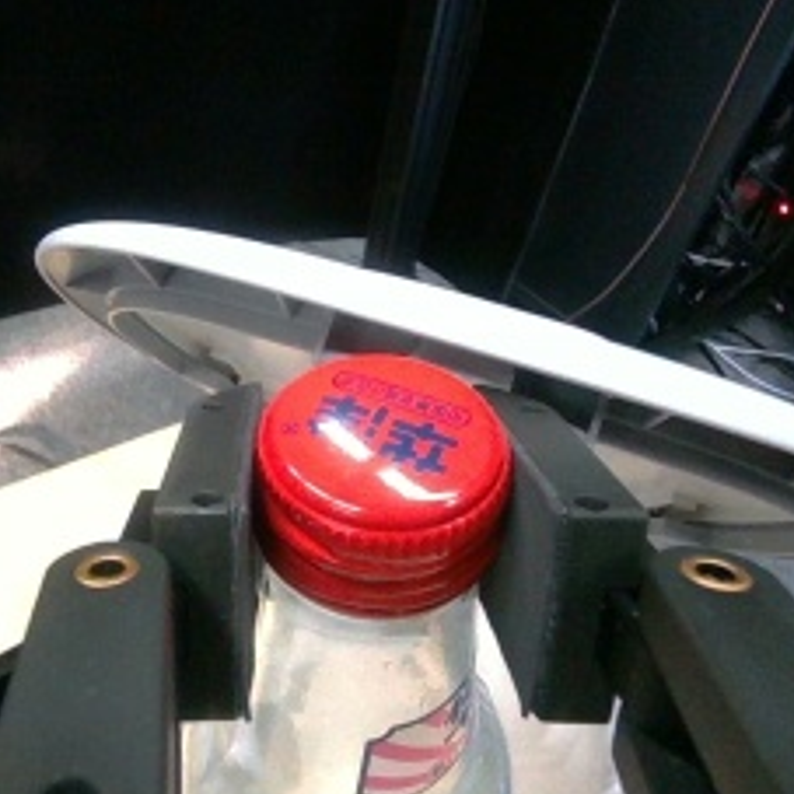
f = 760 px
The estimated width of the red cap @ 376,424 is 1 inch.
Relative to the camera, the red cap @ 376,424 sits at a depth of 4 inches.
